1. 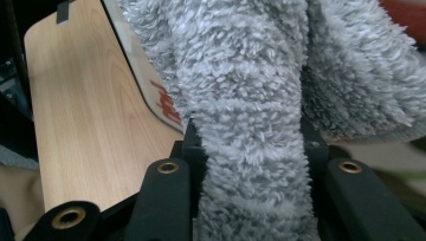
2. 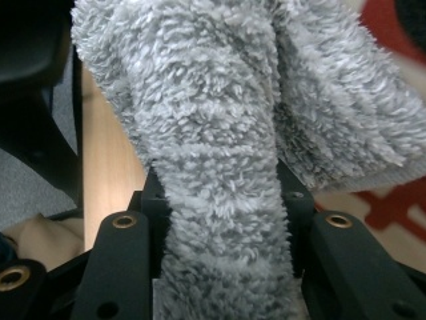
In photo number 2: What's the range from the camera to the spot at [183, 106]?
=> Depth: 7.1 cm.
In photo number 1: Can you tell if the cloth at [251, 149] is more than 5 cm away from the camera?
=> Yep.
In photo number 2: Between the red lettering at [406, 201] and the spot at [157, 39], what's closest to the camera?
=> That would be the spot at [157, 39].
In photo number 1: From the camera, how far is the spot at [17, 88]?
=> Its depth is about 133.6 cm.
